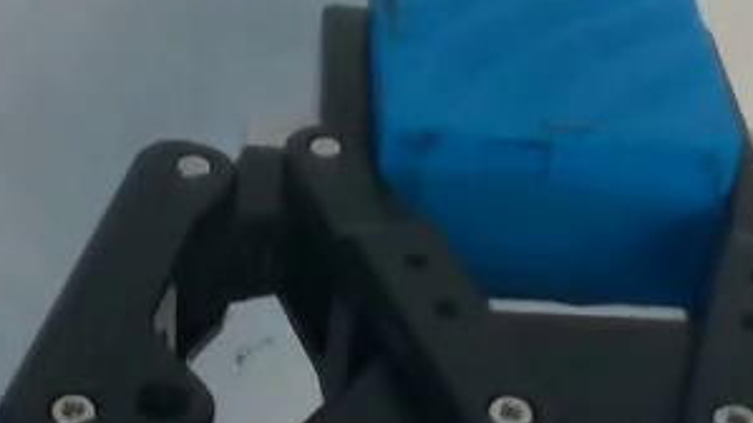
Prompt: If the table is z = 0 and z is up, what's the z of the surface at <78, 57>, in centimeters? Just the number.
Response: 0.0

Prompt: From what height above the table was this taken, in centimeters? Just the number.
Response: 31.6

